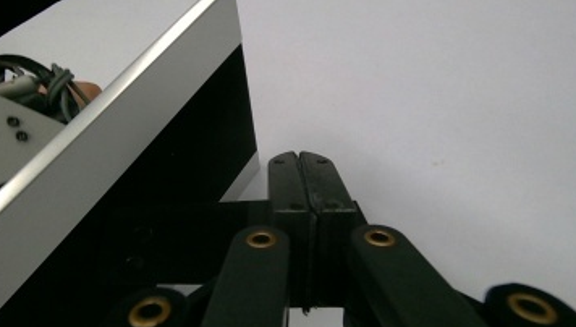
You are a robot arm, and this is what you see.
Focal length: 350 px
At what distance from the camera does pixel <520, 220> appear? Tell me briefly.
Roughly 21 cm from the viewpoint.

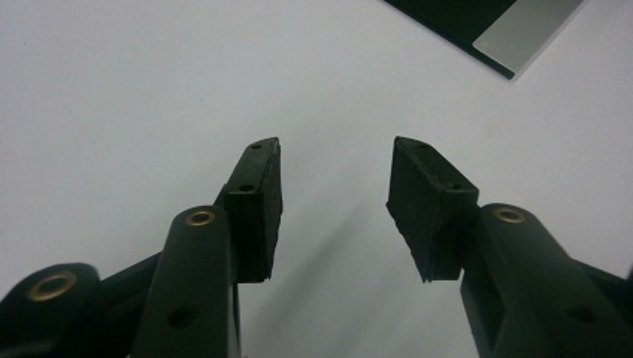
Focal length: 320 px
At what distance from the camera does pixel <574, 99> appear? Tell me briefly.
Roughly 18 cm from the viewpoint.

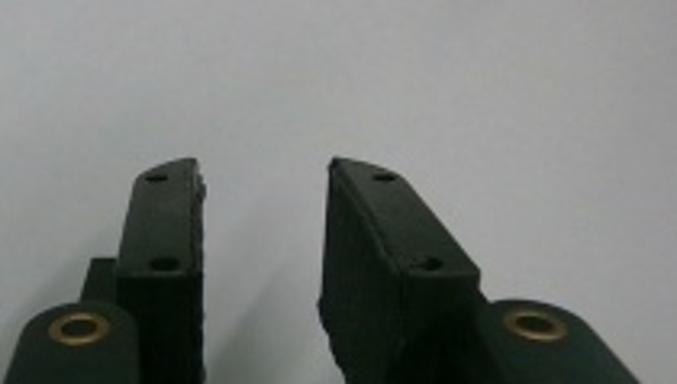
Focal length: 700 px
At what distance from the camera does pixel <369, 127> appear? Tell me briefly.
Roughly 16 cm from the viewpoint.

